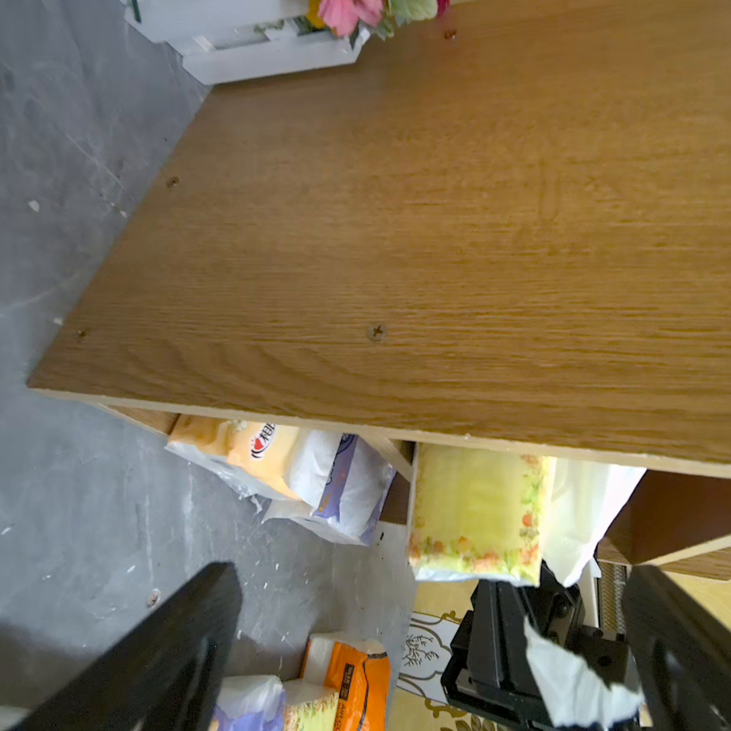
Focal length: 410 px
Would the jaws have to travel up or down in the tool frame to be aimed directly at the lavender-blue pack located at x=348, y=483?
Down.
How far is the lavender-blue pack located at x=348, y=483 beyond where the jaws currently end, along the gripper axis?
Approx. 18 cm.
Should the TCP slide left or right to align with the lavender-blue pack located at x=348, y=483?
Left.
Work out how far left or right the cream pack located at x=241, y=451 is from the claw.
Left by 10 cm.
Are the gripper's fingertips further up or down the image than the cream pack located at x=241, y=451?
Down.
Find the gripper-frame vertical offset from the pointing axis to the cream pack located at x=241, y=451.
Down by 6 cm.
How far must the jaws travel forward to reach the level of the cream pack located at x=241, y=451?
Approx. 12 cm.
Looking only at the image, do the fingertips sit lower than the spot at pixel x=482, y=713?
No.
